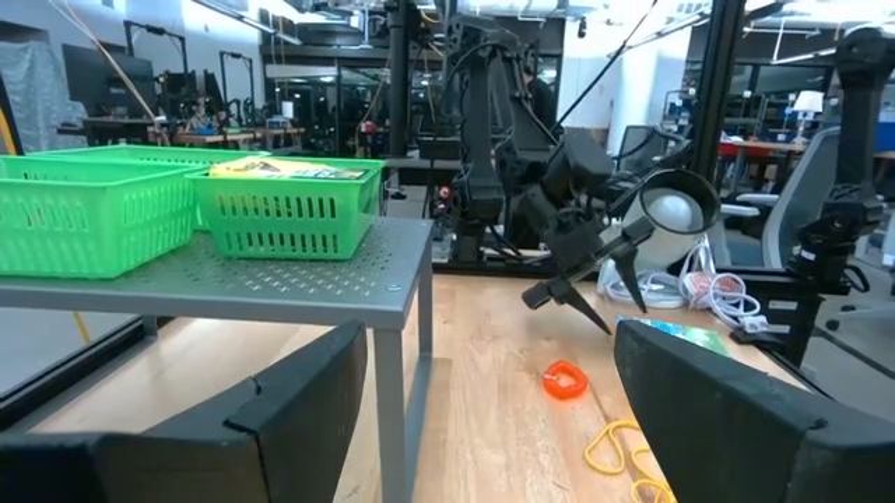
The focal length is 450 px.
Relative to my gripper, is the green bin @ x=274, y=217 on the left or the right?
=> Hmm, left.
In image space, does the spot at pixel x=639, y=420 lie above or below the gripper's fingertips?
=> The spot at pixel x=639, y=420 appears below the gripper's fingertips in the photo.
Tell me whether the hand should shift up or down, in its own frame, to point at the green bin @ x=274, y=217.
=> It's down in the gripper's frame.
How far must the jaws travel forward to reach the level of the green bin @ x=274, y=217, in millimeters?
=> About 191 mm, forward only.
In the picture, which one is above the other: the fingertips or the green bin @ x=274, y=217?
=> The green bin @ x=274, y=217 appears above the fingertips in the picture.
